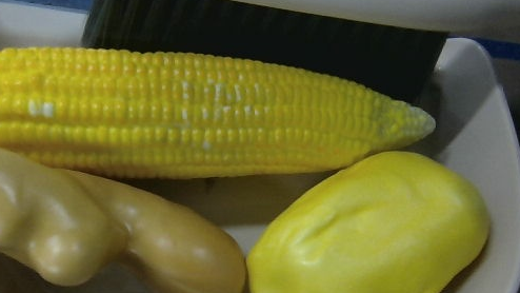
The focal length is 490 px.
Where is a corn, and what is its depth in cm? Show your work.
Location: (114, 113)
Edge pixels: (188, 178), (194, 53)
Size in pixels = √((194 - 188)² + (178 - 53)²) = 125 px
Actual size ≈ 4.4 cm
Distance = focal length × actual size / size in pixels = 490 × 4.4 / 125 = 17.2 cm
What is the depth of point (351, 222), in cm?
16.0
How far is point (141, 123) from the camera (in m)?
0.164
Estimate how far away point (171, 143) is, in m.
0.168
